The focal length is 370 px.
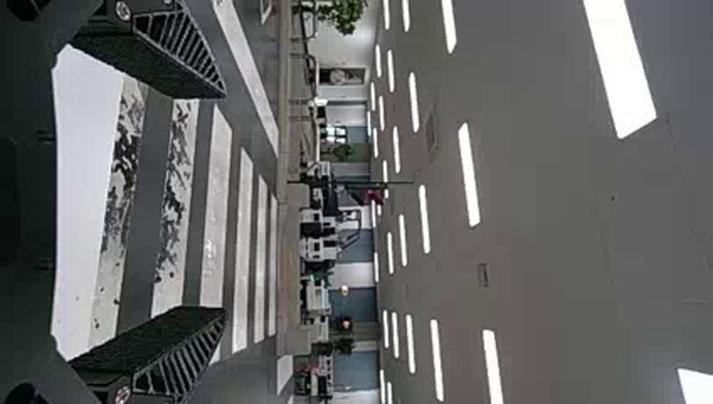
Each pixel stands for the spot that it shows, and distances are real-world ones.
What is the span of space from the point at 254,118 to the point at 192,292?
2.869m

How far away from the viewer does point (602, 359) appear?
2241 millimetres

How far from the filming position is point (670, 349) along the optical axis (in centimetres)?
178.4

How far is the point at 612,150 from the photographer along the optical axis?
2.111 meters

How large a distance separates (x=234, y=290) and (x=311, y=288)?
530.6 cm

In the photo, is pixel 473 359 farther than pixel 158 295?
Yes

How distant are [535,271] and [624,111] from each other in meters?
1.465

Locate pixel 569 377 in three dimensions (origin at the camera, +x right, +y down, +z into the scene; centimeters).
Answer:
(148.1, 127.1, 259.0)

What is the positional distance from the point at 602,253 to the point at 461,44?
3385 millimetres

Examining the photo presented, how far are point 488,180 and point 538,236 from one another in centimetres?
108.8

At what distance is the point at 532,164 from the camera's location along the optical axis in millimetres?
3018

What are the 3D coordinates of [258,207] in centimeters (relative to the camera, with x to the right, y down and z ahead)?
(-141.1, 10.1, 495.1)

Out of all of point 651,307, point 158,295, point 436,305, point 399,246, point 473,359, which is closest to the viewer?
point 651,307

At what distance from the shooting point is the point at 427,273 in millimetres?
6671

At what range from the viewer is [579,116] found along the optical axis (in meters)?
2.401

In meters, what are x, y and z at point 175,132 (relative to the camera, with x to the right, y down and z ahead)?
(-1.277, -0.467, 2.487)

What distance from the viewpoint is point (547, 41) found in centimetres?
275.2

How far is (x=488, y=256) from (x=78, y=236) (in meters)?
3.916

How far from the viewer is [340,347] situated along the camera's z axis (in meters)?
13.072

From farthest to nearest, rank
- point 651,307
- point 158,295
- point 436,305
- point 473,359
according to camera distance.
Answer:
1. point 436,305
2. point 473,359
3. point 158,295
4. point 651,307

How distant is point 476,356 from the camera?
4.332 m

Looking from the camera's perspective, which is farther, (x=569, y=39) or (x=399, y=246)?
(x=399, y=246)
